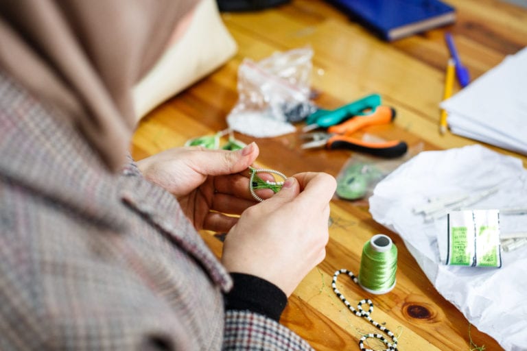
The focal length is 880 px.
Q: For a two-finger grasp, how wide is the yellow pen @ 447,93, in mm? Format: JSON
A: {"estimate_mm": 9}
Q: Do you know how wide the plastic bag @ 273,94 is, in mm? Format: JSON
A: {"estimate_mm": 98}
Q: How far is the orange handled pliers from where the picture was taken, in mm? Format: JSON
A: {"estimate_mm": 964}
